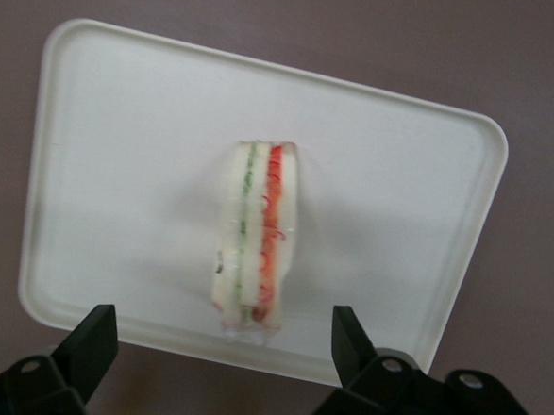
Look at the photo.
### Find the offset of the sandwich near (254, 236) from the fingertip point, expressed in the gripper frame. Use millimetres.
right by 13mm, up by 6mm and forward by 98mm

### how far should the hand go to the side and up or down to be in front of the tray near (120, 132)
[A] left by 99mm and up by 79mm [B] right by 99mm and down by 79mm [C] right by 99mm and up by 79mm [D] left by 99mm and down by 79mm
A

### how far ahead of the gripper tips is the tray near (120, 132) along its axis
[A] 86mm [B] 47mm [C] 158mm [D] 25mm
C

